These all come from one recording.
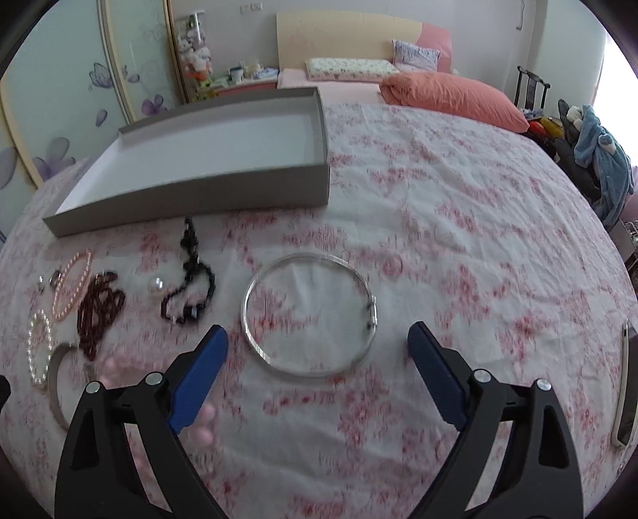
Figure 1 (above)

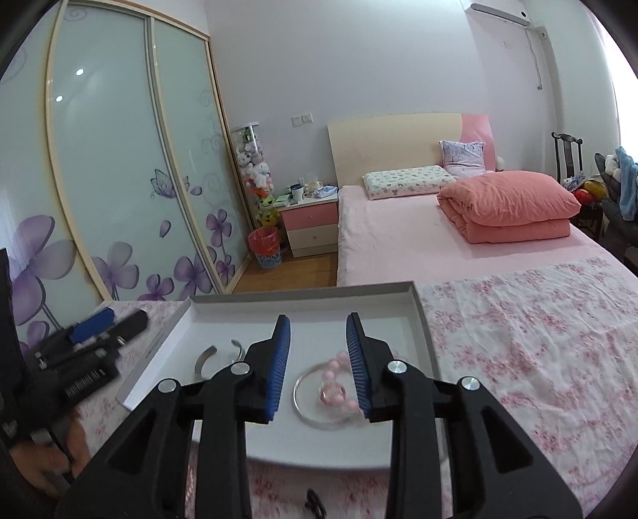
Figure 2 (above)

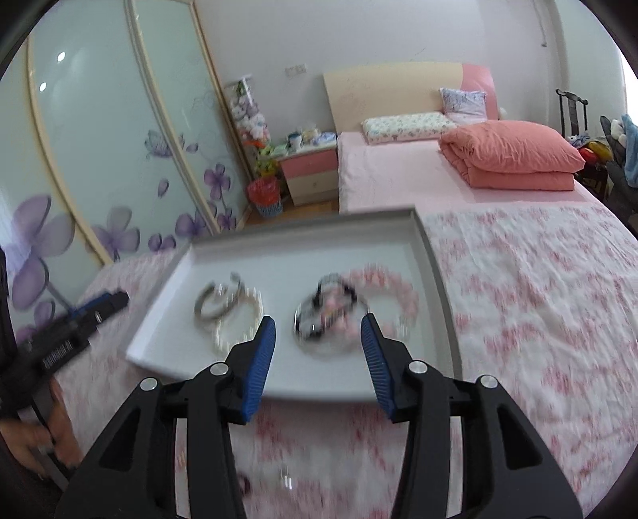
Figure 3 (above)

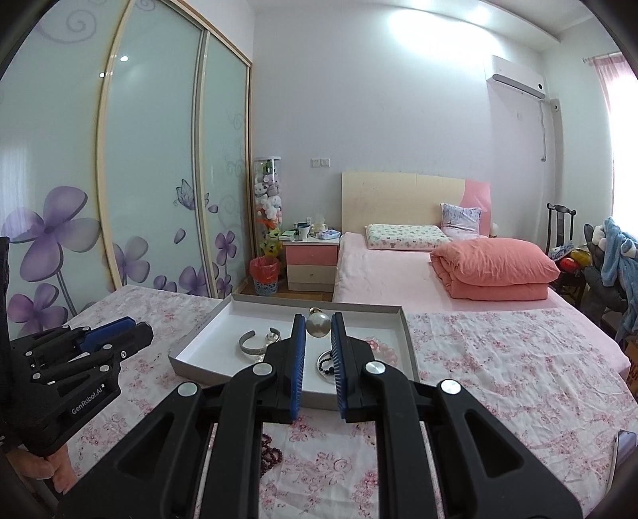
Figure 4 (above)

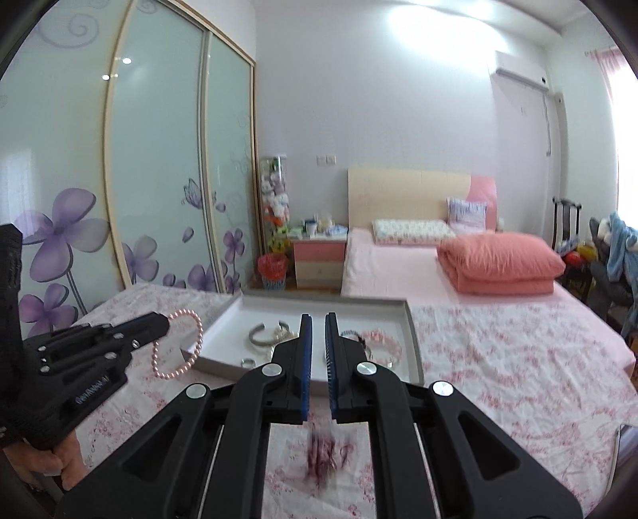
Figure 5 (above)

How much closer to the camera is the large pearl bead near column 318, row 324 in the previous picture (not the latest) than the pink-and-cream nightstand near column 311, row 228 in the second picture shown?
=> 1.799m
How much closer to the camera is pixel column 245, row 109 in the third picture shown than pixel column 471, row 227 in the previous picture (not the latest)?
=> 0.275m
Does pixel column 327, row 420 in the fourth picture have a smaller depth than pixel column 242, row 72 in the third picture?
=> yes
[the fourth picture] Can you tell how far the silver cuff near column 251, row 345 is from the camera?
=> 0.363m
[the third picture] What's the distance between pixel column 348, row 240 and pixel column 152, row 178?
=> 1.288m
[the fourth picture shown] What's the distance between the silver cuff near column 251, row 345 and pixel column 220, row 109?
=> 1.911m
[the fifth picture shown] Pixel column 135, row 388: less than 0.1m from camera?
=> no
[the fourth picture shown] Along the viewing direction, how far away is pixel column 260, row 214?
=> 2.163m
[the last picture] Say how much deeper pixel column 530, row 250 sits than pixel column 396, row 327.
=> 0.541m
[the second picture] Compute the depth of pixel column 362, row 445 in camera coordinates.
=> 0.154m
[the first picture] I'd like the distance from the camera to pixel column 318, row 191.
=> 0.157m
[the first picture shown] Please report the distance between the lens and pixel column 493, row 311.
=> 0.119m
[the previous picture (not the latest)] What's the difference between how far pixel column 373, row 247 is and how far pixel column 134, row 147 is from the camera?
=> 0.938m
